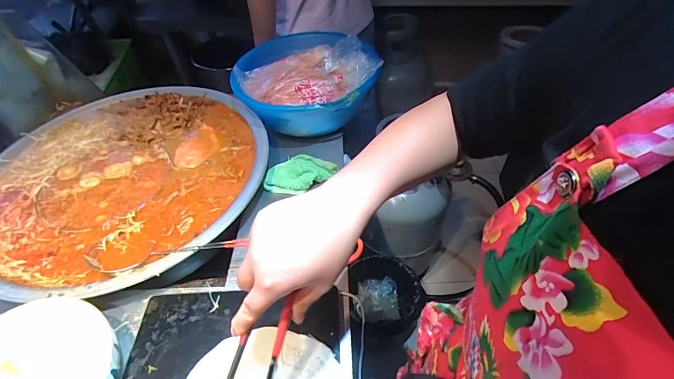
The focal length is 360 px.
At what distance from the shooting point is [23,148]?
80.7 centimetres

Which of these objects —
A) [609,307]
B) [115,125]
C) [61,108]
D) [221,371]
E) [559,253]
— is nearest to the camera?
[609,307]

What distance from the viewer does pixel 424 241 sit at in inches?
45.74

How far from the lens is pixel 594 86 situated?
8.84 inches

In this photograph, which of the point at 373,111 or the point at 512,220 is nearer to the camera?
the point at 512,220

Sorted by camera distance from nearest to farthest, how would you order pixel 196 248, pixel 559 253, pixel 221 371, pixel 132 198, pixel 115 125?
pixel 559 253 → pixel 221 371 → pixel 196 248 → pixel 132 198 → pixel 115 125

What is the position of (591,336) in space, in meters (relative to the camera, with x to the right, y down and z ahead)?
(0.127, 0.073, 0.178)

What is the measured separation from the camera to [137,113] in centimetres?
87.4

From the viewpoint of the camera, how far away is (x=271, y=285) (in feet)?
0.94

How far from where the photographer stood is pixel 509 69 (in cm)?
31.1

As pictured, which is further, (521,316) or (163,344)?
(163,344)

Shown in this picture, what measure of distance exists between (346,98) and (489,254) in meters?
0.55

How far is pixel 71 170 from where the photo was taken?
0.75 meters

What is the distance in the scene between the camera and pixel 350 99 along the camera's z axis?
755 millimetres

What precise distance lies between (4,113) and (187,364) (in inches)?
34.22

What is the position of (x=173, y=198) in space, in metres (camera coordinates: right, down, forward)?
(-0.311, 0.017, 0.680)

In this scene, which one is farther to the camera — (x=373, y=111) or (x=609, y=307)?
(x=373, y=111)

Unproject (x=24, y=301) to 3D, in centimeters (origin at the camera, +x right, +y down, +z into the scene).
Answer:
(-47.9, 17.2, 54.8)

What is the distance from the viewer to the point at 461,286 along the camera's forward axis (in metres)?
1.42

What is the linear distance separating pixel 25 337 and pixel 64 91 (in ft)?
2.47

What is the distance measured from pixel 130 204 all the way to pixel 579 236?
2.348 feet

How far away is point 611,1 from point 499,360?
236 mm

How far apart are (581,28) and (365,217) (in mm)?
201
